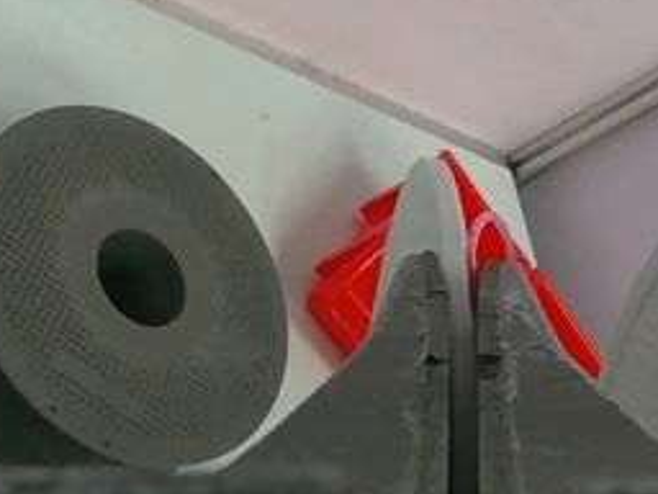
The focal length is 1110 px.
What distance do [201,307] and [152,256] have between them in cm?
3.8

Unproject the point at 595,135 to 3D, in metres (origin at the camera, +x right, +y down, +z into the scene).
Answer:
(0.269, -0.113, 1.088)

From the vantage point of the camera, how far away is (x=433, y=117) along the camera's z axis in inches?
41.18

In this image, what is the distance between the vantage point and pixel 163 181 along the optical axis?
0.63 meters

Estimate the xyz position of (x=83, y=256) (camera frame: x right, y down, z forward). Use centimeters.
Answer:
(-11.8, 0.3, 56.9)

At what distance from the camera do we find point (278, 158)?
0.83m

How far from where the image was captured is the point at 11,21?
694 mm

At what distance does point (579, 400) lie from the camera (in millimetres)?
96

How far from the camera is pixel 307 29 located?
896 mm

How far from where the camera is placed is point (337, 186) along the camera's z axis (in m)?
0.88

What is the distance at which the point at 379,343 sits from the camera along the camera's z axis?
114 millimetres

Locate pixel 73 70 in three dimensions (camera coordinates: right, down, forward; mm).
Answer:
(-158, -112, 716)

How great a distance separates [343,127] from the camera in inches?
36.11
